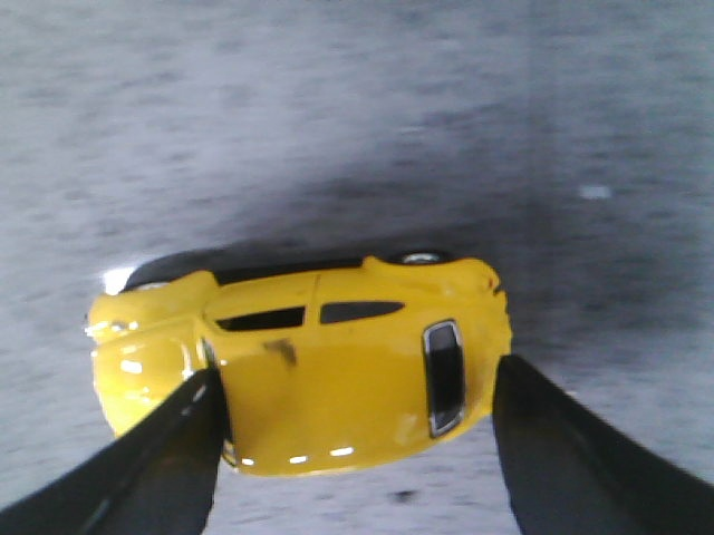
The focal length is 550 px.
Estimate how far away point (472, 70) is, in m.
0.135
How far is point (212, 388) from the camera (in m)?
0.105
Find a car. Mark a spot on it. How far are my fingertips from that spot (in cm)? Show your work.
Where the fingertips would meet: pixel (367, 405), depth ≈ 11.7 cm
Car: pixel (355, 362), depth ≈ 10.8 cm
Ahead = object depth - fingertip depth = 10.8 - 11.7 = -0.9 cm
Right of the fingertips ≈ -0.3 cm
Down from the fingertips ≈ -1.1 cm
Total distance = sqrt(ahead^2 + right^2 + down^2) = sqrt((-0.9)^2 + (-0.3)^2 + (-1.1)^2) = 1.5 cm
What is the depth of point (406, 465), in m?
0.159
